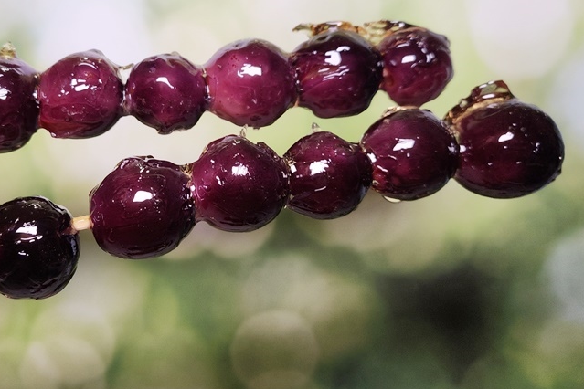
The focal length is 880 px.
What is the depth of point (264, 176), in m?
0.21
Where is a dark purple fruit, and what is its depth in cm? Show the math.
Position in the image: (504, 143)
Edges: (464, 99), (543, 185)
Size in pixels = sqrt((543 - 464)^2 + (185 - 99)^2) = 117 px
True size ≈ 2.8 cm
Depth = focal length * true size / size in pixels = 880 * 2.8 / 117 = 21.1 cm
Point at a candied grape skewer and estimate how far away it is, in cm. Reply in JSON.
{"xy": [199, 194], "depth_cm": 20.8}
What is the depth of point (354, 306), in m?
0.26
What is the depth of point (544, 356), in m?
0.26
